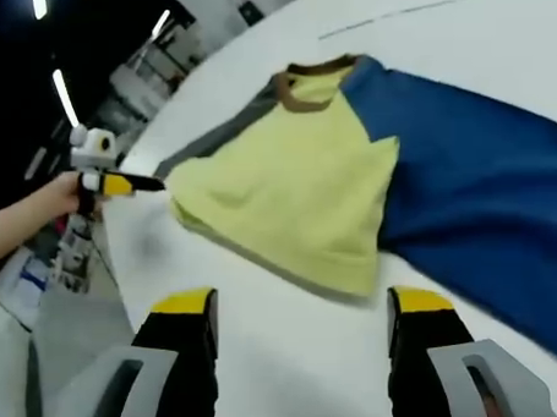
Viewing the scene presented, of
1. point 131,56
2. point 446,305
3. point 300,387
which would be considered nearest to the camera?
point 446,305

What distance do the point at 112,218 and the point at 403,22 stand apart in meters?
1.023

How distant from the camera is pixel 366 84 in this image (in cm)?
21.4

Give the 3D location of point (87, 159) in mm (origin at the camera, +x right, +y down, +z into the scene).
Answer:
(-320, -69, 342)

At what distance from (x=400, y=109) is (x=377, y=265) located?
12.4 cm

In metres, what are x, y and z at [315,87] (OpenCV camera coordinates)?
(0.043, -0.145, 0.286)

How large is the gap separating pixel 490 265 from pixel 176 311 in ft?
0.464

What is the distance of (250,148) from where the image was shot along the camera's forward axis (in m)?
0.316

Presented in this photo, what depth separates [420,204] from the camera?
13.3 centimetres

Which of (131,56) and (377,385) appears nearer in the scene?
(377,385)

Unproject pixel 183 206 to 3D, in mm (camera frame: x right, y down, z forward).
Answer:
(-105, -1, 273)

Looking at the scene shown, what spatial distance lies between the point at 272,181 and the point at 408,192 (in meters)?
0.101

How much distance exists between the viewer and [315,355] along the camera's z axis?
0.140 m

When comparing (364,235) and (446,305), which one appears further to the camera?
(364,235)

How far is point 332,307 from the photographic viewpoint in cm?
15.1

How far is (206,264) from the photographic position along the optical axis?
0.869 feet

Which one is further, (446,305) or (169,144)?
(169,144)

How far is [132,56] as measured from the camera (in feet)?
12.390

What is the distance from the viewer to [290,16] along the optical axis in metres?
0.698

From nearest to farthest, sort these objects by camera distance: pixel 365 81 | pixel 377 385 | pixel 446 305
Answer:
pixel 446 305 < pixel 377 385 < pixel 365 81

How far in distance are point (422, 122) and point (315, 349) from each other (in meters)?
0.170

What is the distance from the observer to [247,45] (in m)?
0.822

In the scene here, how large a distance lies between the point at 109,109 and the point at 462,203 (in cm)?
580.7
